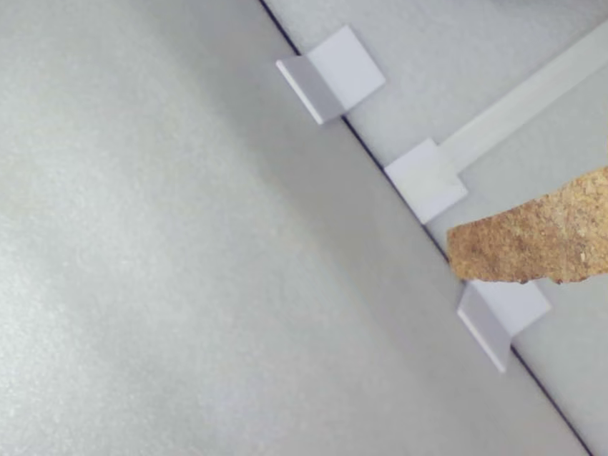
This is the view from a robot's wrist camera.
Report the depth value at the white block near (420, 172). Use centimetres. 54.5
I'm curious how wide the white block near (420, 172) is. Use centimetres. 5.9
